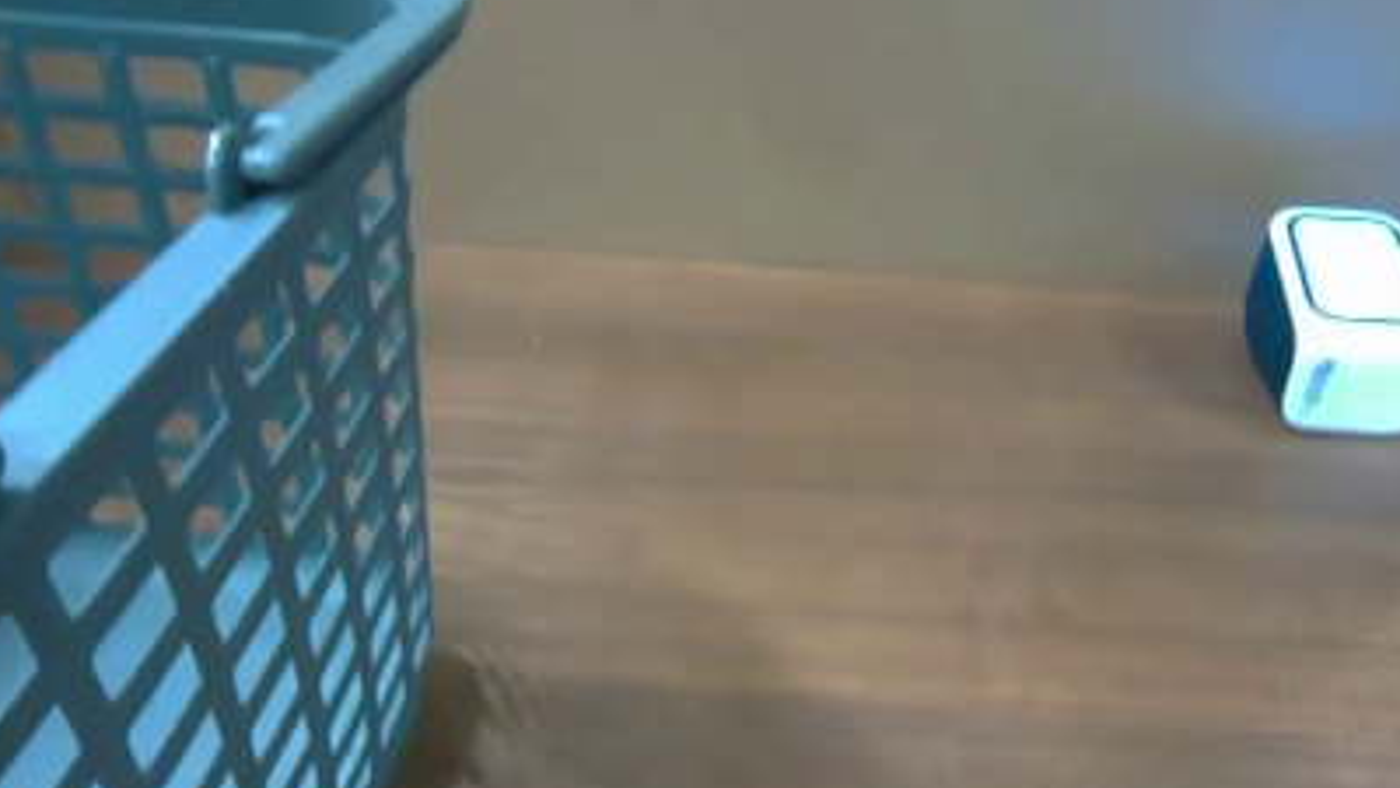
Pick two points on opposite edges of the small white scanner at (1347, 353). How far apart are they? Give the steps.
Actual span: about 13.7 cm
Edge pixels: (1347, 211), (1347, 432)
Span in the image = 432 - 211 = 221 px
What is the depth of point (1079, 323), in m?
0.737
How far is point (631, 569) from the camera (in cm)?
54.1
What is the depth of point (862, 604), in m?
0.532
